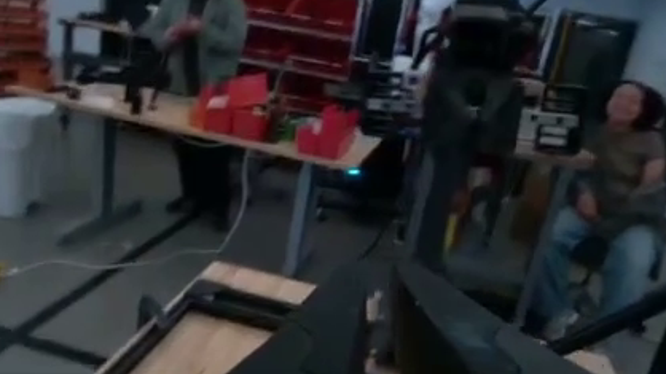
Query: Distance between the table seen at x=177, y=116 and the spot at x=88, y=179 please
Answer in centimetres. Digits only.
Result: 159
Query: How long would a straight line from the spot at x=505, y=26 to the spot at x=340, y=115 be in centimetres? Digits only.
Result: 197
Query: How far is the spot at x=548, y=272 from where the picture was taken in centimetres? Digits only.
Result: 260
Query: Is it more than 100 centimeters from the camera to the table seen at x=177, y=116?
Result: Yes
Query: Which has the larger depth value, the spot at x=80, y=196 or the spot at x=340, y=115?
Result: spot at x=80, y=196
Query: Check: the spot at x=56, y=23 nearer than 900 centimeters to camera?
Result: Yes
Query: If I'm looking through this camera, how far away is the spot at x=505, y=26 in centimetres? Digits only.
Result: 44
